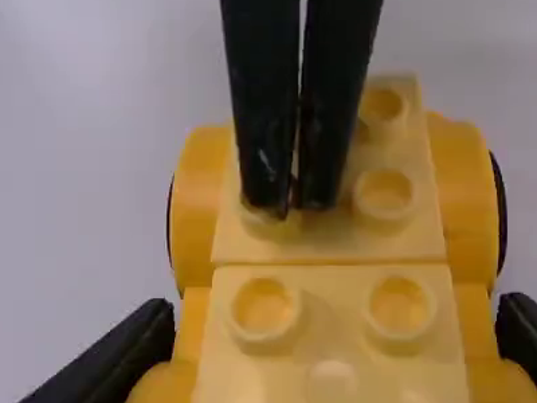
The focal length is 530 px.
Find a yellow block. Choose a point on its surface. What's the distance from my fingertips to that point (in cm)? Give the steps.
Where the fingertips would meet: at (341, 327), depth ≈ 9.5 cm
Yellow block: at (343, 356), depth ≈ 6.2 cm
Forward = object depth - fingertip depth = 6.2 - 9.5 = -3.3 cm
Right of the fingertips ≈ 0.0 cm
Down from the fingertips ≈ -0.9 cm
Distance = √(forward² + right² + down²) = √((-3.3)² + 0.0² + (-0.9)²) = 3.4 cm
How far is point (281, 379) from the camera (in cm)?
6.1
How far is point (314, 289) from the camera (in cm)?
6.8
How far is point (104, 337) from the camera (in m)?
0.08
